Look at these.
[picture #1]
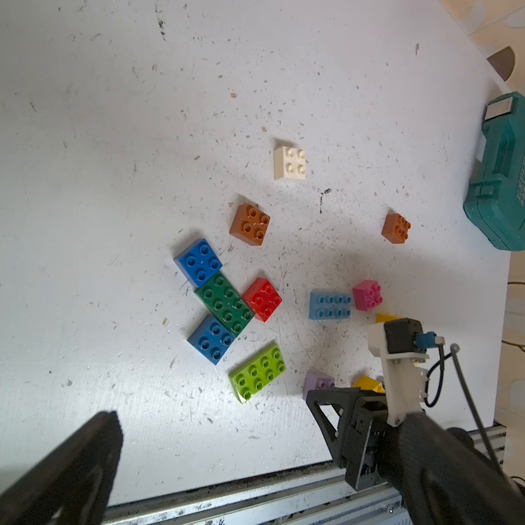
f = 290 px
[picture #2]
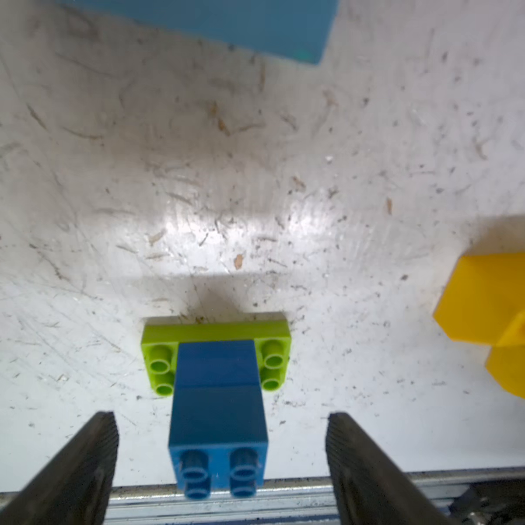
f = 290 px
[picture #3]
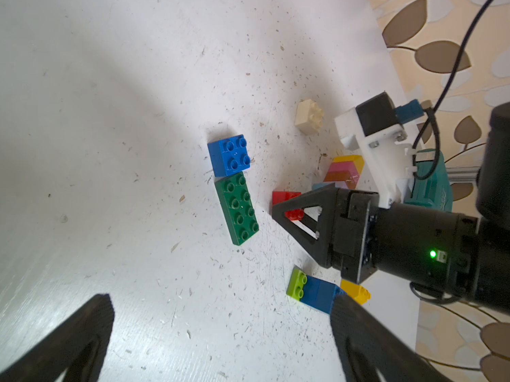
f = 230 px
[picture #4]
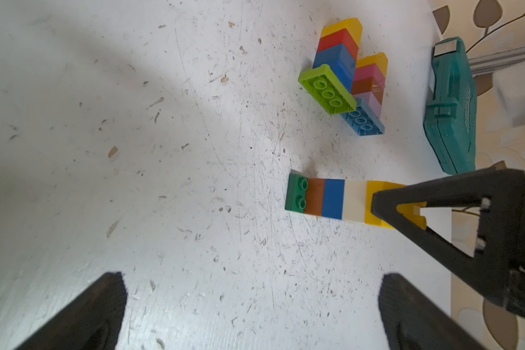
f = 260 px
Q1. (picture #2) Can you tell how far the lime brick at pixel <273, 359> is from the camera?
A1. 12.6 centimeters

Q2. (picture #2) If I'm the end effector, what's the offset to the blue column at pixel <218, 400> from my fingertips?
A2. 0.1 centimeters left, 0.4 centimeters up, 0.7 centimeters forward

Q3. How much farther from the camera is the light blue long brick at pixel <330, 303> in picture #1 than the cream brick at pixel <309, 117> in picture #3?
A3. 8.6 centimeters

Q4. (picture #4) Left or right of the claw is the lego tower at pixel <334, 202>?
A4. Right

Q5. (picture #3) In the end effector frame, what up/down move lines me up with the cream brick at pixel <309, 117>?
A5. 2.2 centimeters up

